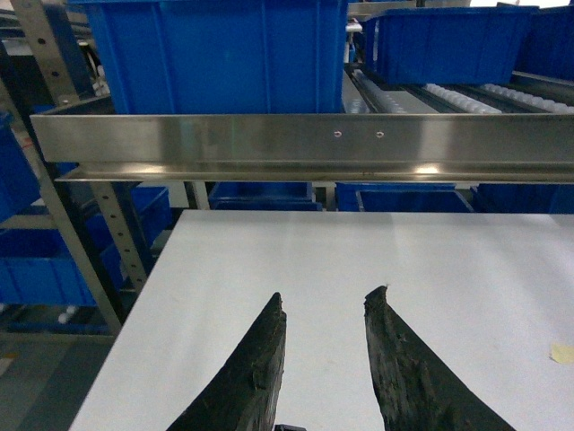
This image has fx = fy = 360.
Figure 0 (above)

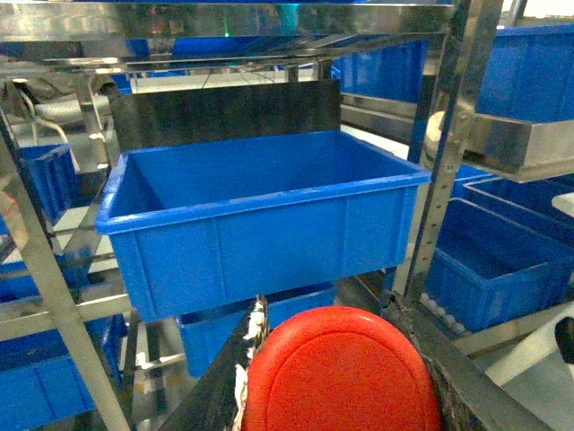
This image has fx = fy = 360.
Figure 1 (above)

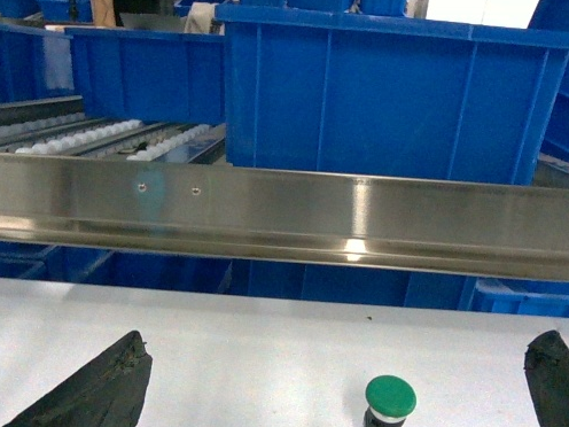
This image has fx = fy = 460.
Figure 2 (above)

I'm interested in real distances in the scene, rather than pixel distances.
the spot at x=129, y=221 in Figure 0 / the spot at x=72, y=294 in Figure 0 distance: 41.0 cm
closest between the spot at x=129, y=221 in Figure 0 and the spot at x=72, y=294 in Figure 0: the spot at x=129, y=221 in Figure 0
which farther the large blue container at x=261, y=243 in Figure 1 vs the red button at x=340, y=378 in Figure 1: the large blue container
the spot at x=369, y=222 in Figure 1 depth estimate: 55.8 cm
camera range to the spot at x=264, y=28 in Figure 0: 43.9 cm
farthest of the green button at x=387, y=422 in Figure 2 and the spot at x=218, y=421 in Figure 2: the spot at x=218, y=421 in Figure 2
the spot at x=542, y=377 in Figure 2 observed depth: 9.1 cm
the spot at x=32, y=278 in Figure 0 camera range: 101.7 cm
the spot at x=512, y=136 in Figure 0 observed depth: 48.9 cm
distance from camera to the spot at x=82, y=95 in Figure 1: 98.7 cm
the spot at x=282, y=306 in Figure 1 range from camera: 88.2 cm
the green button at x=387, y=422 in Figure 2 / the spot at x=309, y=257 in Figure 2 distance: 19.9 cm
